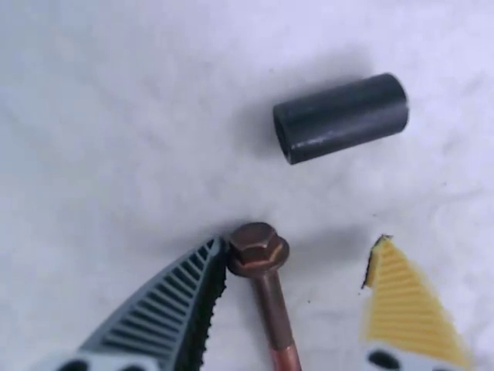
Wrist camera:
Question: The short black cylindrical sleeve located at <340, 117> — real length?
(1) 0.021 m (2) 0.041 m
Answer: 2

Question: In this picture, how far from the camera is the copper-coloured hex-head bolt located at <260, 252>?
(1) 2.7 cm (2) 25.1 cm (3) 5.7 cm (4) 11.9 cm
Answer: 4

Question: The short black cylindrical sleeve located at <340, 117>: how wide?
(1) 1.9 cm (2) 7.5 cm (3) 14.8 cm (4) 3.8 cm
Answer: 1

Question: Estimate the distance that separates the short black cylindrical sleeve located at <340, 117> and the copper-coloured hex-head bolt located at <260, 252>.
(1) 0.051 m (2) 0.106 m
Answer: 1

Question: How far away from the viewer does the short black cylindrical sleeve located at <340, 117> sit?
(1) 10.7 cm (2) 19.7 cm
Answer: 1

